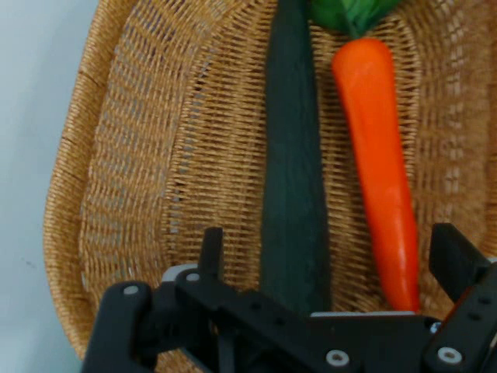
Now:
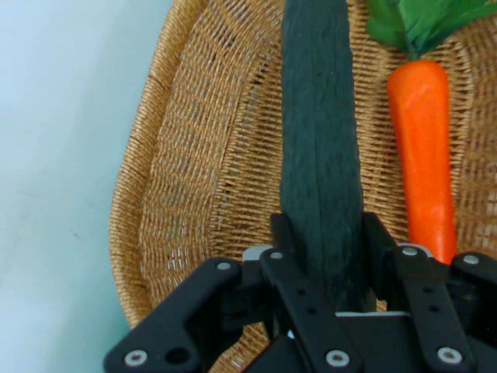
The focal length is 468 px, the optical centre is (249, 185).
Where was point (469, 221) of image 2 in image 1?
[428, 202]
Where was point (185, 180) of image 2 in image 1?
[131, 182]
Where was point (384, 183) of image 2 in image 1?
[338, 169]
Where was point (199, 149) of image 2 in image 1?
[145, 149]
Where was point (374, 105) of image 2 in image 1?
[322, 90]
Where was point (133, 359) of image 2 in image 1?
out of view
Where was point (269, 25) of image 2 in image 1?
[210, 16]
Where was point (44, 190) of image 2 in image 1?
out of view
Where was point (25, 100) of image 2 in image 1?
out of view
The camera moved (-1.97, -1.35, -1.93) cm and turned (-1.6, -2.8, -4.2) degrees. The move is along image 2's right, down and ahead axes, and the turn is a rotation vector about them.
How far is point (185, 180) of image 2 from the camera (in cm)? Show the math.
Match in image 1: (131, 182)
Lens distortion: small
Without the rotation = (131, 182) rotated by (1.6, 2.8, 4.2) degrees = (156, 161)
Parallax in x = 156 - 185 = -29 px
Pixels from centre = 156 - 249 = -93 px
Depth = (focal length * move right - pixels from centre * move ahead) / parallax = (468 * (-1.97) - (-93) * (-1.93)) / (-29) = (-921.96 - 179.49) / (-29) = -1101.45 / (-29) = 38.0 cm
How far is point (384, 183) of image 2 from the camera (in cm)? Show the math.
Match in image 1: (338, 169)
Lens distortion: small
Without the rotation = (338, 169) rotated by (1.6, 2.8, 4.2) degrees = (363, 163)
Parallax in x = 363 - 384 = -21 px
Pixels from centre = 363 - 249 = 114 px
Depth = (focal length * move right - pixels from centre * move ahead) / parallax = (468 * (-1.97) - 114 * (-1.93)) / (-21) = (-921.96 - (-220.02)) / (-21) = -701.94 / (-21) = 33.4 cm
